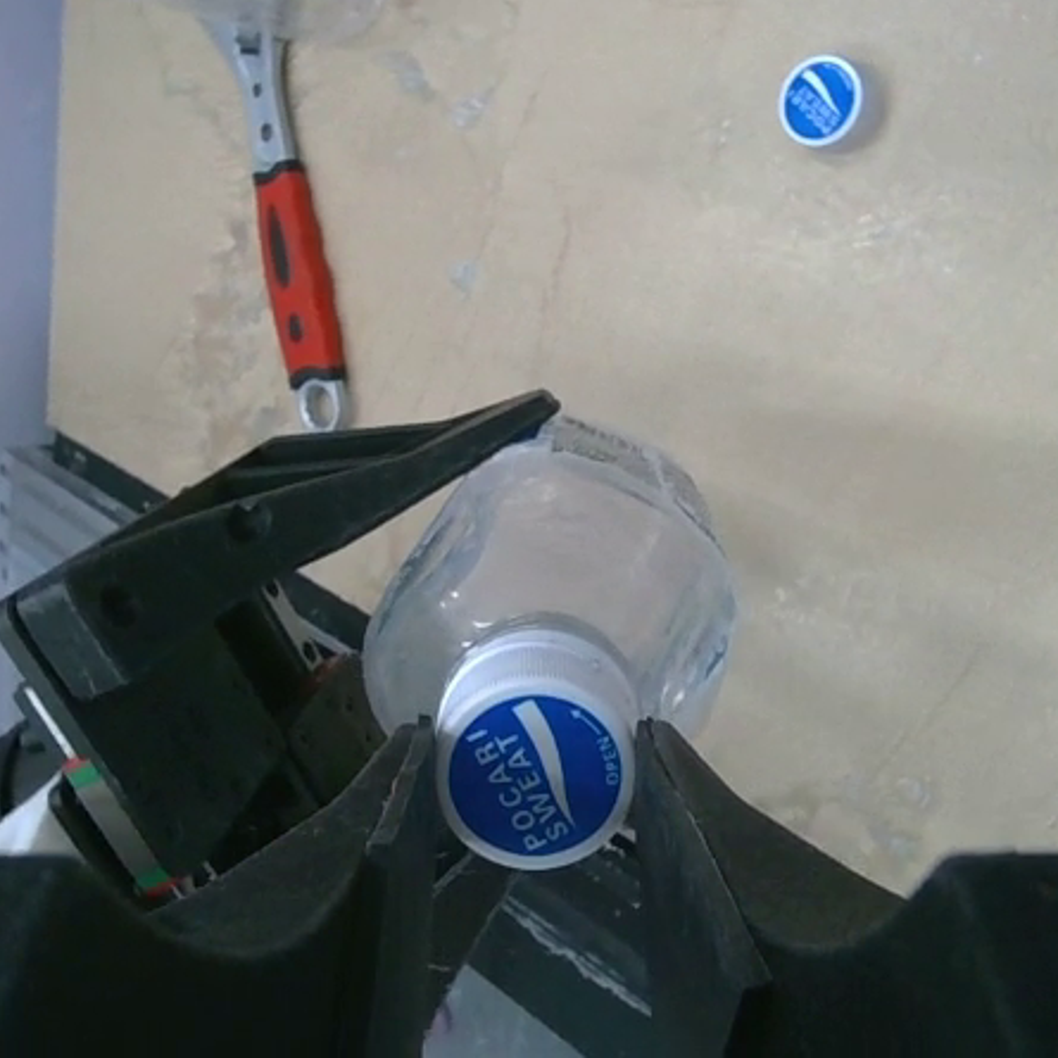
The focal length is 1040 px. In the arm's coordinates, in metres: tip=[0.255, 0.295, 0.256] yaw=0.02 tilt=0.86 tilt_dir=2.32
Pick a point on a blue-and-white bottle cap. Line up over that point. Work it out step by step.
Blue-and-white bottle cap: pixel (821, 101)
Spot straight below the gripper: (539, 754)
Error right in the picture ≈ -0.055 m, ignoring height (the point only appears right of the landing spot because of the viewpoint)
Error up in the picture ≈ 0.140 m
Picture right, in the arm's axes = (cos(yaw), sin(yaw)) = (cos(0.02), sin(0.02)) = (1.000, 0.020)
Picture up, in the arm's axes = (-sin(yaw), cos(yaw)) = (-0.020, 1.000)
Move = error right × picture right + error up × picture up = -0.055 × (1.000, 0.020) + 0.140 × (-0.020, 1.000) = (-0.058, 0.139) m
Goal = tip + move = (0.255, 0.295) + (-0.058, 0.139) = (0.197, 0.434) m
Length of the move = √((-0.058)² + 0.139²) = 0.151 m
Lined up before the move (within 0.02 m)? 0.151 ≥ 0.02, so no
